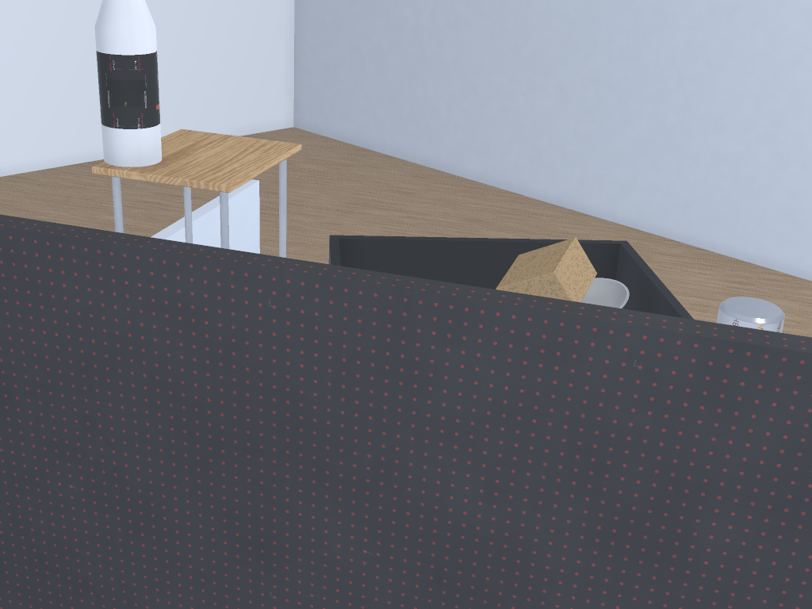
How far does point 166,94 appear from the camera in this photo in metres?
4.69

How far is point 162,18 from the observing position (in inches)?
179.19

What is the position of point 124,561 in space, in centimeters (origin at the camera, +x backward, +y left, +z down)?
(-65.5, 18.4, 16.7)

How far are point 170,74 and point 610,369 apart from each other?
4468 millimetres

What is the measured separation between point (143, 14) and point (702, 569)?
0.76m

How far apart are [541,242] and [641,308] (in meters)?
0.16

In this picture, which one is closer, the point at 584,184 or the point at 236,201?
the point at 236,201

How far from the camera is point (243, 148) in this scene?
1138 mm

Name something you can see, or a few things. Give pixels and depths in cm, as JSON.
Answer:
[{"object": "box", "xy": [551, 272], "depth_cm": 113.0}]

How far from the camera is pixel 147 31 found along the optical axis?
1.00 metres

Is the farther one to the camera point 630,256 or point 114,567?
point 630,256

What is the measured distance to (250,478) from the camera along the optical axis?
601mm

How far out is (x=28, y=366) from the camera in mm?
617

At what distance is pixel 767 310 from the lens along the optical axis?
3.855 feet

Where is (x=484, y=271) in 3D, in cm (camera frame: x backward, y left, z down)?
(-133.9, -10.4, -4.4)

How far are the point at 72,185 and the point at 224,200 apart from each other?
3382 millimetres

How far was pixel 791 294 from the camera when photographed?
11.228ft

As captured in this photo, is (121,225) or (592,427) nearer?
(592,427)
